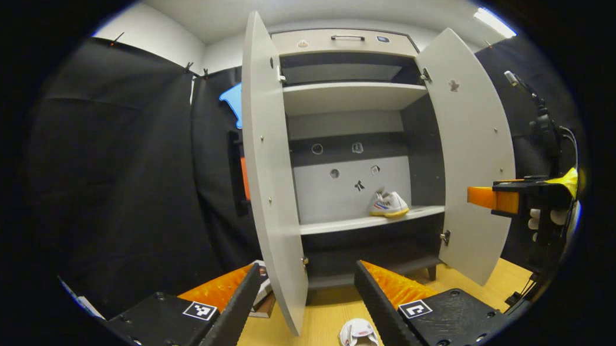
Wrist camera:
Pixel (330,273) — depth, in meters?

0.504 meters.

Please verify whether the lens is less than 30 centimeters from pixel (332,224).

Nope.

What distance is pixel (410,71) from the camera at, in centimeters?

49.3 centimeters.

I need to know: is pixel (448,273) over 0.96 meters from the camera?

Nope.

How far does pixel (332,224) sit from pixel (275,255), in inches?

11.3 inches.

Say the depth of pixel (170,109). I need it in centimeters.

66.2 centimeters.

